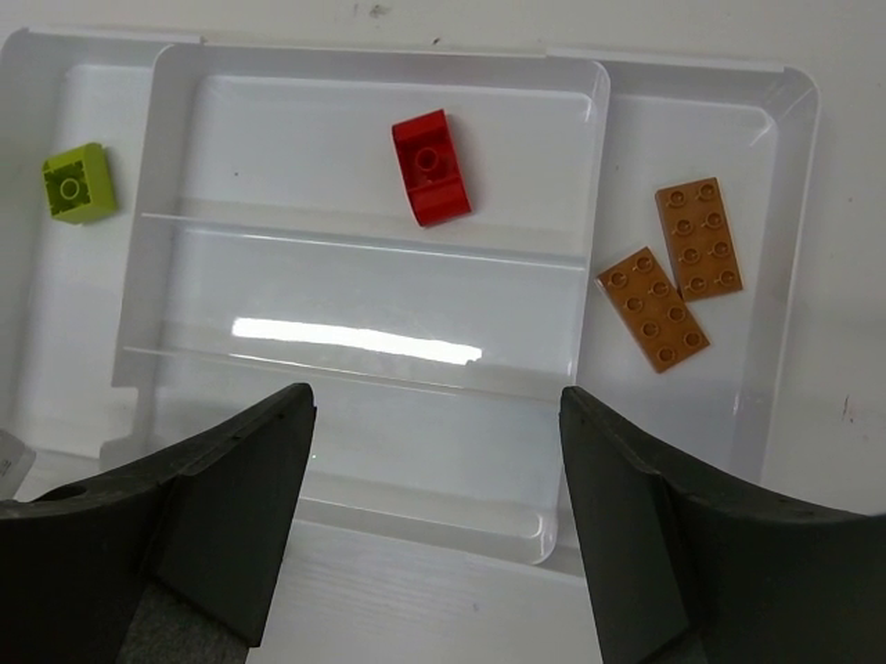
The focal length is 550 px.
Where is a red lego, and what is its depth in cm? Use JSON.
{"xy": [422, 141], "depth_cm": 30.6}
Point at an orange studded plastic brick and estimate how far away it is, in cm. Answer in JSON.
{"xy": [656, 317], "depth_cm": 29.3}
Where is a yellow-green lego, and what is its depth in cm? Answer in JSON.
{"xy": [78, 183], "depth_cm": 34.0}
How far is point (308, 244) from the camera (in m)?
0.334
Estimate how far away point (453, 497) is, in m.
0.314
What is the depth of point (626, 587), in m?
0.093
